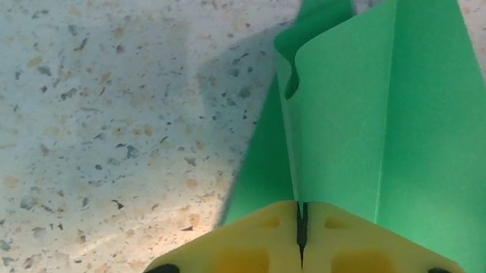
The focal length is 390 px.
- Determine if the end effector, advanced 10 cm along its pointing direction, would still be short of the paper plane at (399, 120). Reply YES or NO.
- NO
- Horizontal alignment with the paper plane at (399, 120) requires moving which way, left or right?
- Right for the paper plane at (399, 120).
